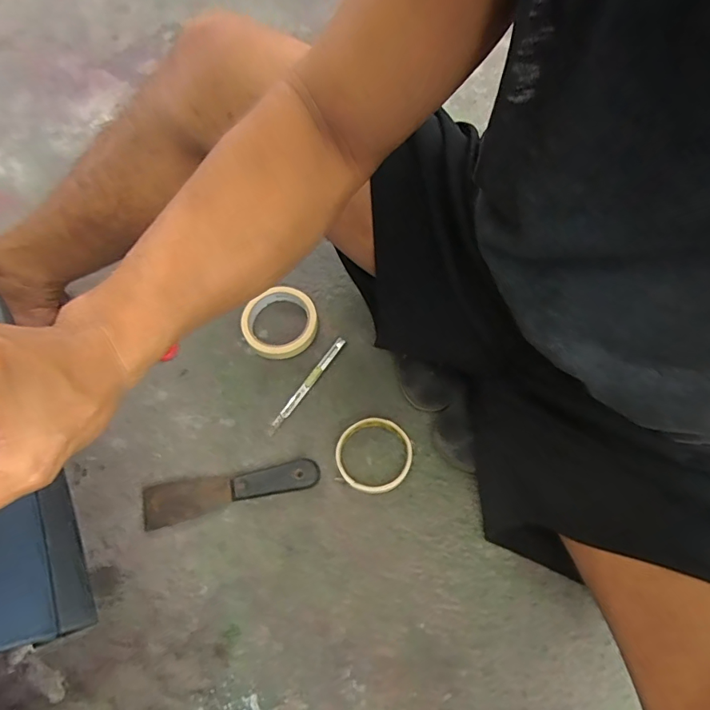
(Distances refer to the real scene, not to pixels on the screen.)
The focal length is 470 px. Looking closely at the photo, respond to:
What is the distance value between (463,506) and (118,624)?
0.38 m

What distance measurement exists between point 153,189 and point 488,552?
523 mm

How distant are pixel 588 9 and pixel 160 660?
60.4cm

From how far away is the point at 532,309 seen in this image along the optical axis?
0.34m

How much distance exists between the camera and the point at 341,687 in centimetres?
45.2

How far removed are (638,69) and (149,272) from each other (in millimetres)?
261

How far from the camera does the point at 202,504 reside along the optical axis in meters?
0.52

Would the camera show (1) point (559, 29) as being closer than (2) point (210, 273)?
Yes

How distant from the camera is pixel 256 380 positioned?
581 millimetres

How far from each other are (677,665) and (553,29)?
14.41 inches

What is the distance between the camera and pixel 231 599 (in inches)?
19.12

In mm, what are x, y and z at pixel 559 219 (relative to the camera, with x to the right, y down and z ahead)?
(123, -82, 281)

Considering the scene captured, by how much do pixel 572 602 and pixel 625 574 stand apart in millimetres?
169

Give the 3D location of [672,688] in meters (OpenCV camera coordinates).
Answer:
(0.193, 0.203, 0.283)

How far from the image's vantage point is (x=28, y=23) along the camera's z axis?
34.96 inches

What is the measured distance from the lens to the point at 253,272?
298 millimetres

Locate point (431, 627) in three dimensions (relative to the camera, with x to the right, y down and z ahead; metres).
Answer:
(0.077, 0.276, 0.472)

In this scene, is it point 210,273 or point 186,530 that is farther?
point 186,530

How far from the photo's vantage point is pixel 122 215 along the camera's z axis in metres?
0.50

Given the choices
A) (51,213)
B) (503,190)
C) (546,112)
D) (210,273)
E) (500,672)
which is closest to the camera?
(546,112)

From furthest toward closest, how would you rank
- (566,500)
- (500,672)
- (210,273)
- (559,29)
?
(500,672) → (566,500) → (210,273) → (559,29)

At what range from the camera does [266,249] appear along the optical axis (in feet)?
0.98
